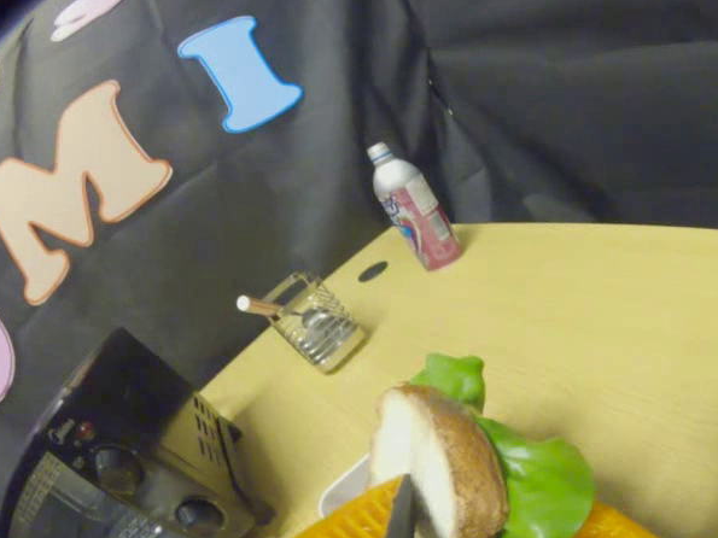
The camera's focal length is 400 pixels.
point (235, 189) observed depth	703 millimeters
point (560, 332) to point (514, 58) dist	743 millimeters
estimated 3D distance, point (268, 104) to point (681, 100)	764 millimeters
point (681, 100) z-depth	471 millimeters
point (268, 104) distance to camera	712 millimeters
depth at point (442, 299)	418 millimeters
